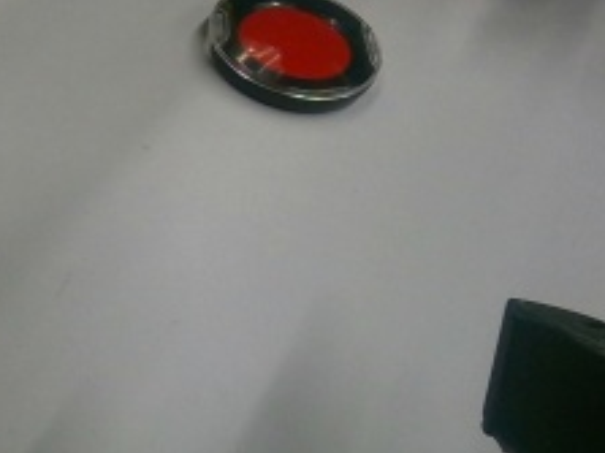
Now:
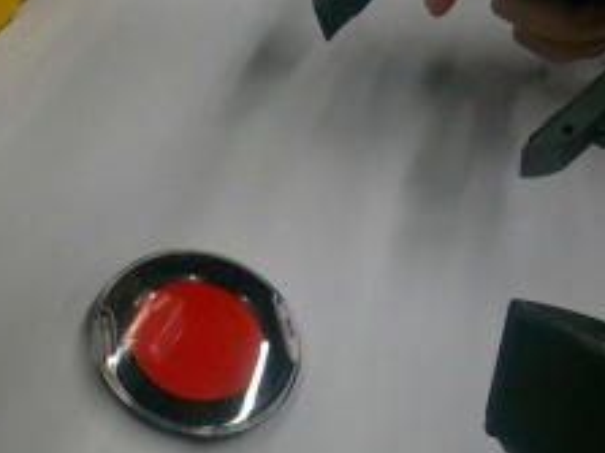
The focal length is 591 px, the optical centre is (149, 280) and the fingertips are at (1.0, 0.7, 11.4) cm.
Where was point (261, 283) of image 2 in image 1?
[352, 16]
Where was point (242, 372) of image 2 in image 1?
[330, 68]
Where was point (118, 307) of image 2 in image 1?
[230, 11]
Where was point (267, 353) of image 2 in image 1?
[352, 58]
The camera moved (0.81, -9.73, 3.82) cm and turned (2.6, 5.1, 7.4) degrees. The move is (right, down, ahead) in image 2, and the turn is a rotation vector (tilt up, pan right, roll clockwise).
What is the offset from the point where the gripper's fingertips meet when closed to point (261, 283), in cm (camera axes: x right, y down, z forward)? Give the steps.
Match in image 1: (352, 16)
Lens distortion: small
With the camera's turn undone = (352, 16) rotated by (-2.6, -5.1, -7.4) degrees = (260, 34)
Disparity in y = 34 - 283 = -249 px
Pixels from centre = 34 - 280 = -246 px
Depth = (focal length * move down - pixels from centre * move ahead) / disparity = (591 * (-9.73) - (-246) * 3.82) / (-249) = (-5750.43 - (-939.72)) / (-249) = -4810.71 / (-249) = 19.3 cm
Right of the camera = (x - centre x) * depth / focal length = (261 - 149) * 19.3 / 591 = 3.7 cm
Down from the camera = (y - centre y) * depth / focal length = (283 - 280) * 19.3 / 591 = 0.1 cm
Offset = (right, down, depth) - fingertips = (3.7, 0.1, 19.3) - (1.0, 0.7, 11.4) = (2.7, -0.6, 7.9) cm
Would the fingertips close on that exact spot? no
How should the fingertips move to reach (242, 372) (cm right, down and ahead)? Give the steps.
Match in image 1: (330, 68)
Lens distortion: small
With the camera's turn undone = (330, 68) rotated by (-2.6, -5.1, -7.4) degrees = (246, 84)
Disparity in y = 84 - 372 = -288 px
Pixels from centre = 84 - 280 = -196 px
Depth = (focal length * move down - pixels from centre * move ahead) / disparity = (591 * (-9.73) - (-196) * 3.82) / (-288) = (-5750.43 - (-748.72)) / (-288) = -5001.71 / (-288) = 17.4 cm
Right of the camera = (x - centre x) * depth / focal length = (242 - 149) * 17.4 / 591 = 2.7 cm
Down from the camera = (y - centre y) * depth / focal length = (372 - 280) * 17.4 / 591 = 2.7 cm
Offset = (right, down, depth) - fingertips = (2.7, 2.7, 17.4) - (1.0, 0.7, 11.4) = (1.7, 2.0, 6.0) cm
Would the fingertips close on that exact spot? no
